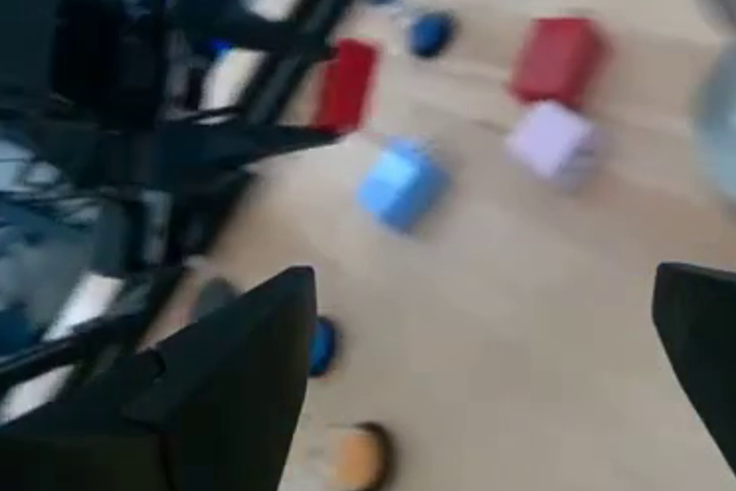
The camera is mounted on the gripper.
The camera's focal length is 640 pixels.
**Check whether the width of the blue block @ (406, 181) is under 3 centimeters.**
No.

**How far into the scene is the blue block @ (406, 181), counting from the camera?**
448 millimeters from the camera.

